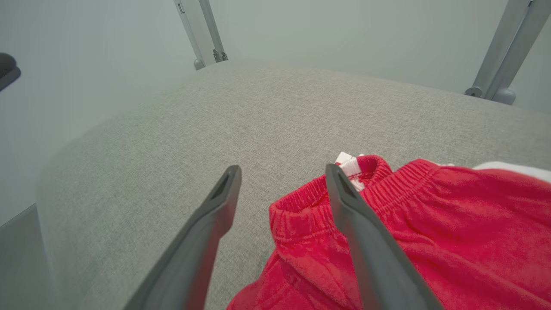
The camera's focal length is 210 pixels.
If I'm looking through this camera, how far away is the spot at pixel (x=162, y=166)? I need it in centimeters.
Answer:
26.9
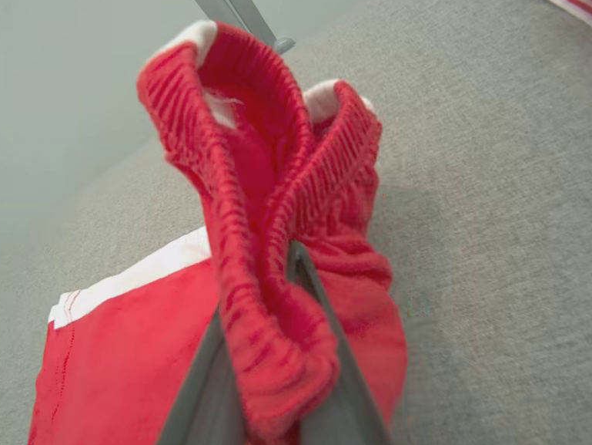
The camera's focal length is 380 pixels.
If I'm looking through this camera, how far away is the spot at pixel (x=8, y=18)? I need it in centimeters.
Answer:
55.8
